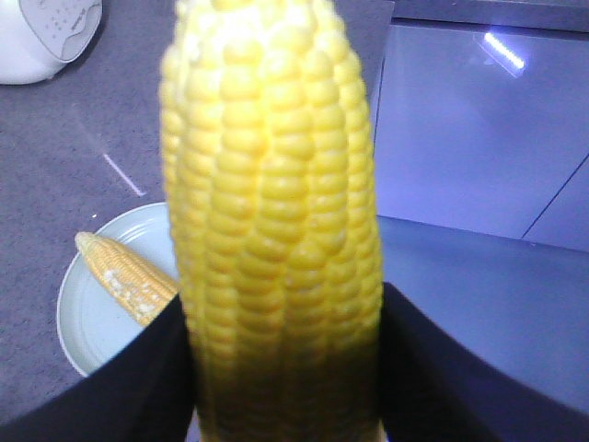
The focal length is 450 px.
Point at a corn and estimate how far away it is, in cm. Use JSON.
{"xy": [267, 145], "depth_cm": 7.9}
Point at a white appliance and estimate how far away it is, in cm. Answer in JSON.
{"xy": [46, 34], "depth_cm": 58.7}
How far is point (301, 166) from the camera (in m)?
0.081
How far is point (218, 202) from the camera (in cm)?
8.3
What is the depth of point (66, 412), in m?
0.066
